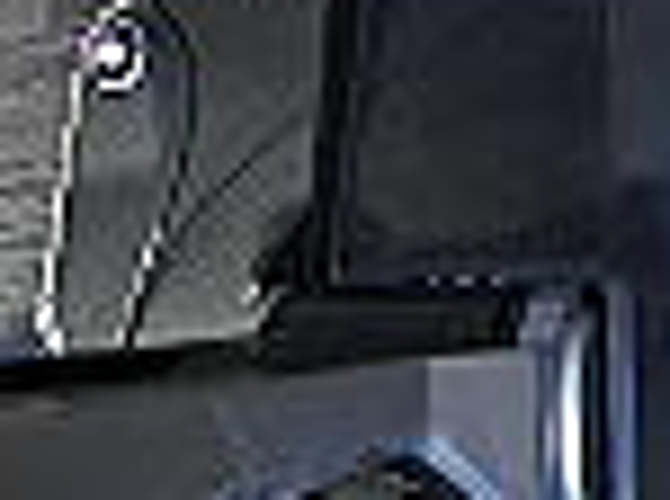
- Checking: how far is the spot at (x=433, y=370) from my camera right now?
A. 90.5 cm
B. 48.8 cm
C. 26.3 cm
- C. 26.3 cm
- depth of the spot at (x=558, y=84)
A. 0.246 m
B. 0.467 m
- B. 0.467 m
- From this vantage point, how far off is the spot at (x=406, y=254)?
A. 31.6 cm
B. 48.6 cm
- B. 48.6 cm
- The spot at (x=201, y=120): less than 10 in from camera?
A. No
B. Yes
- A. No
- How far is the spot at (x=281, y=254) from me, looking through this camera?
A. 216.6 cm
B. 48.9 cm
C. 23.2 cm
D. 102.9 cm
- B. 48.9 cm
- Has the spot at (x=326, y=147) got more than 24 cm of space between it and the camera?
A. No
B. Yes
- B. Yes
